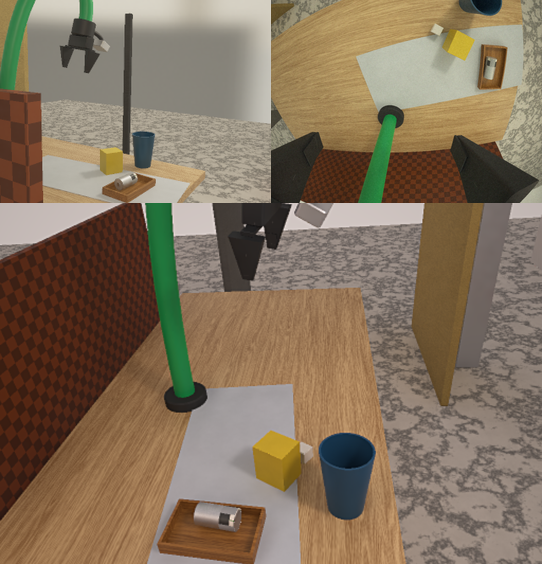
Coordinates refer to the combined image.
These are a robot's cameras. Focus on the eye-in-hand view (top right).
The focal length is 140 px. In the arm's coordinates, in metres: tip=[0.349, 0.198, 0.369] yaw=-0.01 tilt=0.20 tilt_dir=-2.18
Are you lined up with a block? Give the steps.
Block: at (458, 44)
Spot straight below the gripper: (407, 54)
Gap right in the picture ≈ 0.117 m
Gap up in the picture ≈ 0.048 m
Picture right, in the arm's axes = (cos(yaw), sin(yaw)) = (cos(-0.01), sin(-0.01)) = (1.000, -0.010)
Picture up, in the arm's axes = (-sin(yaw), cos(yaw)) = (0.010, 1.000)
Move = gap right × picture right + gap up × picture up = 0.117 × (1.000, -0.010) + 0.048 × (0.010, 1.000) = (0.117, 0.047) m
Goal = tip + move = (0.349, 0.198) + (0.117, 0.047) = (0.466, 0.245) m
Length of the move = √(0.117² + 0.047²) = 0.126 m
Lined up (within 0.02 m)? 0.126 ≥ 0.02, so no
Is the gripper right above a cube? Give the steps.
Cube: at (436, 29)
Spot straight below the gripper: (407, 54)
Gap right in the picture ≈ 0.072 m
Gap up in the picture ≈ 0.074 m
Picture right, in the arm's axes = (cos(yaw), sin(yaw)) = (cos(-0.01), sin(-0.01)) = (1.000, -0.010)
Picture up, in the arm's axes = (-sin(yaw), cos(yaw)) = (0.010, 1.000)
Move = gap right × picture right + gap up × picture up = 0.072 × (1.000, -0.010) + 0.074 × (0.010, 1.000) = (0.073, 0.073) m
Goal = tip + move = (0.349, 0.198) + (0.073, 0.073) = (0.422, 0.271) m
Length of the move = √(0.073² + 0.073²) = 0.103 m
Lined up (within 0.02 m)? 0.103 ≥ 0.02, so no
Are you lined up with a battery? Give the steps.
Battery: at (490, 67)
Spot straight below the gripper: (407, 54)
Gap right in the picture ≈ 0.233 m
Gap up in the picture ≈ -0.006 m
Picture right, in the arm's axes = (cos(yaw), sin(yaw)) = (cos(-0.01), sin(-0.01)) = (1.000, -0.010)
Picture up, in the arm's axes = (-sin(yaw), cos(yaw)) = (0.010, 1.000)
Move = gap right × picture right + gap up × picture up = 0.233 × (1.000, -0.010) + (-0.006) × (0.010, 1.000) = (0.233, -0.008) m
Goal = tip + move = (0.349, 0.198) + (0.233, -0.008) = (0.582, 0.190) m
Length of the move = √(0.233² + (-0.008)²) = 0.233 m
Lined up (within 0.02 m)? 0.233 ≥ 0.02, so no
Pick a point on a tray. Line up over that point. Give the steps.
Tray: at (499, 67)
Spot straight below the gripper: (407, 54)
Gap right in the picture ≈ 0.288 m
Gap up in the picture ≈ -0.006 m
Picture right, in the arm's axes = (cos(yaw), sin(yaw)) = (cos(-0.01), sin(-0.01)) = (1.000, -0.010)
Picture up, in the arm's axes = (-sin(yaw), cos(yaw)) = (0.010, 1.000)
Move = gap right × picture right + gap up × picture up = 0.288 × (1.000, -0.010) + (-0.006) × (0.010, 1.000) = (0.288, -0.009) m
Goal = tip + move = (0.349, 0.198) + (0.288, -0.009) = (0.637, 0.189) m
Length of the move = √(0.288² + (-0.009)²) = 0.288 m
Lined up before moving (within 0.02 m)? 0.288 ≥ 0.02, so no
